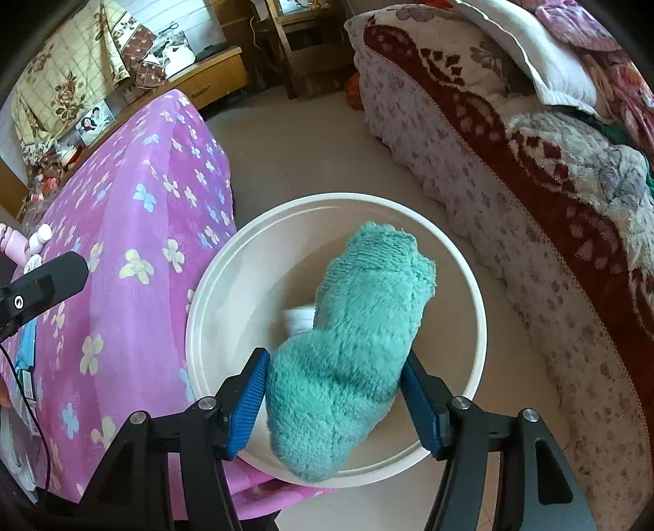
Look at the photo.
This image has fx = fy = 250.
From the viewpoint of this shot, is the point at (176, 218) under 60 cm away? Yes or no? -> yes
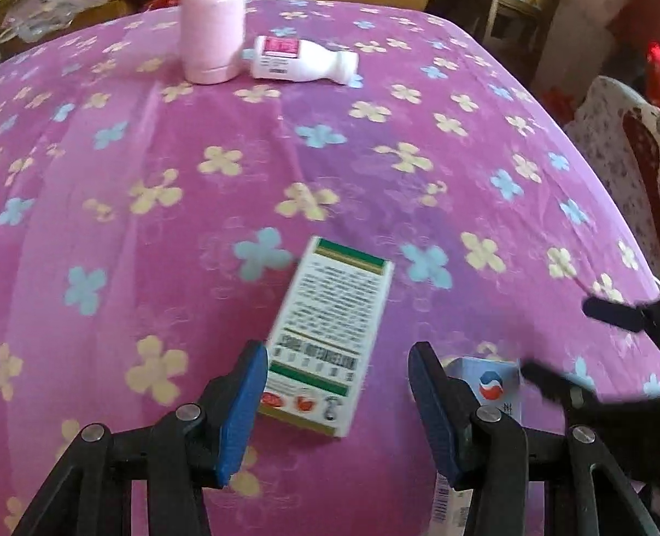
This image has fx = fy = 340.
From the viewpoint of this shot, is the point at (212, 424) under 3 cm away? Yes or no? -> no
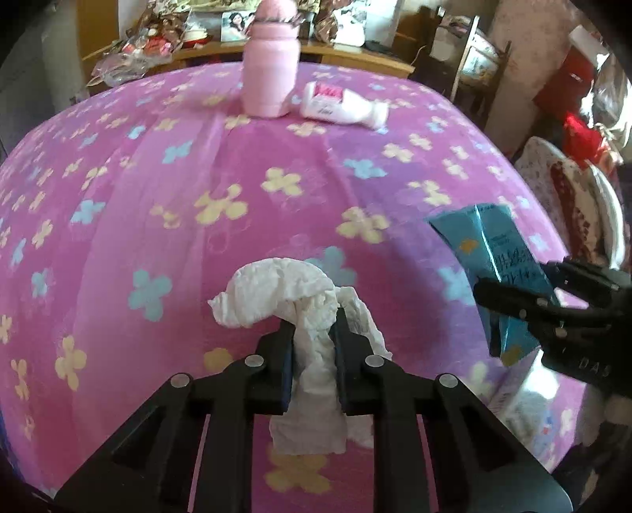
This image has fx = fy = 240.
From the viewpoint of this shot, is the point at (122, 173) under 41 cm away? Yes or no? -> yes
